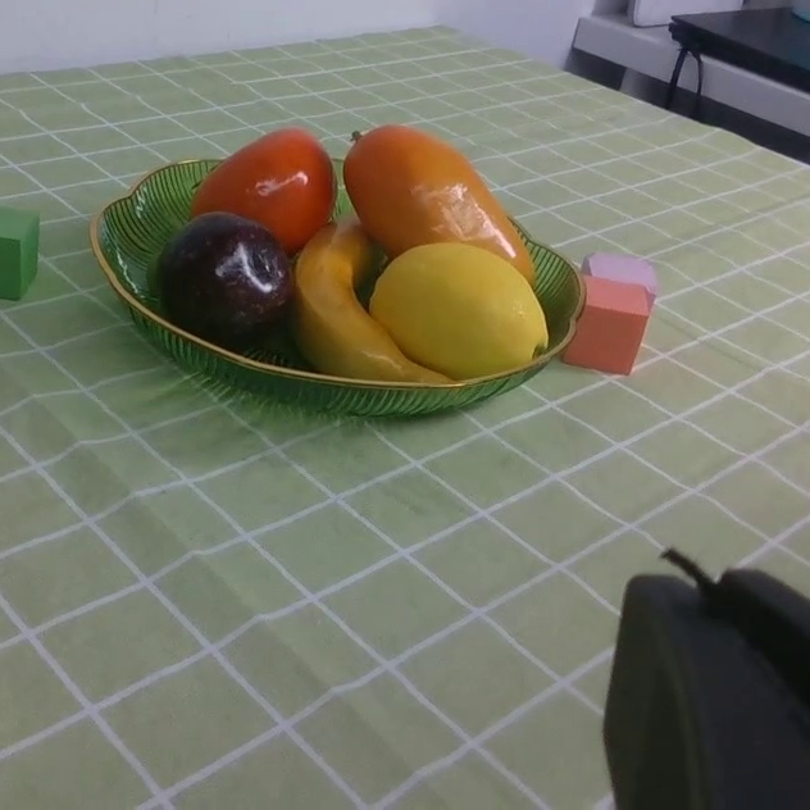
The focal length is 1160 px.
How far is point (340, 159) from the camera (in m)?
0.801
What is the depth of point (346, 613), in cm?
43.0
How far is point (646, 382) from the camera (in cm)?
60.2
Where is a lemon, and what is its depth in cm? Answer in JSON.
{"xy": [454, 308], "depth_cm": 52.7}
